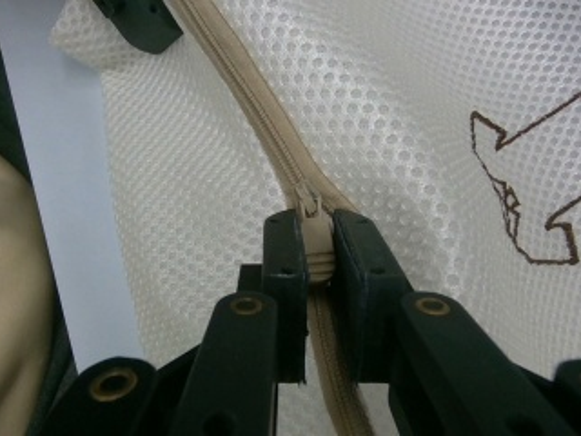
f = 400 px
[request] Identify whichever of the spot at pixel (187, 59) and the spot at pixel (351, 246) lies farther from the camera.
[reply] Looking at the spot at pixel (187, 59) and the spot at pixel (351, 246), the one further back is the spot at pixel (187, 59).
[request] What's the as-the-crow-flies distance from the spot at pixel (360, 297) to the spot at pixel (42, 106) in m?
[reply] The spot at pixel (360, 297) and the spot at pixel (42, 106) are 0.164 meters apart.
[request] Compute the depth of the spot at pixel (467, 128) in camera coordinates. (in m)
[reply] The distance from the camera to the spot at pixel (467, 128) is 0.135 meters.
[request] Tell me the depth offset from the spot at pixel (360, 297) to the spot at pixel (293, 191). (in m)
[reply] The camera's distance to the spot at pixel (293, 191) is greater than its distance to the spot at pixel (360, 297) by 0.025 meters.
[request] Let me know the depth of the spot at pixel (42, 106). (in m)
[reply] The spot at pixel (42, 106) has a depth from the camera of 0.166 meters.
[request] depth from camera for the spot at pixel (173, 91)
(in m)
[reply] The range from the camera to the spot at pixel (173, 91) is 0.137 meters.
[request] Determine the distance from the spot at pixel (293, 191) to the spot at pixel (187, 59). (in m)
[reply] The spot at pixel (293, 191) and the spot at pixel (187, 59) are 0.071 meters apart.
